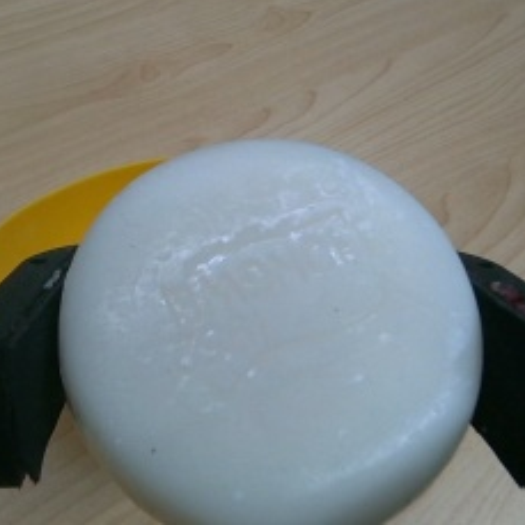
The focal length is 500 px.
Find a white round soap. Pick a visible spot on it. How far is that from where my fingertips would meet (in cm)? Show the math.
Where the fingertips would meet: pixel (246, 283), depth ≈ 11.4 cm
White round soap: pixel (269, 338), depth ≈ 7.0 cm
Forward = object depth − fingertip depth = 7.0 − 11.4 = -4.4 cm
Right of the fingertips ≈ 0.0 cm
Down from the fingertips ≈ 0.5 cm
Distance = √(forward² + right² + down²) = √((-4.4)² + 0.0² + 0.5²) = 4.4 cm
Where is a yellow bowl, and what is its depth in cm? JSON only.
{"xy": [46, 225], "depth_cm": 18.4}
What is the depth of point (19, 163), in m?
0.250
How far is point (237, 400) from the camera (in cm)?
6.8
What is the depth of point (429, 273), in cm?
7.6
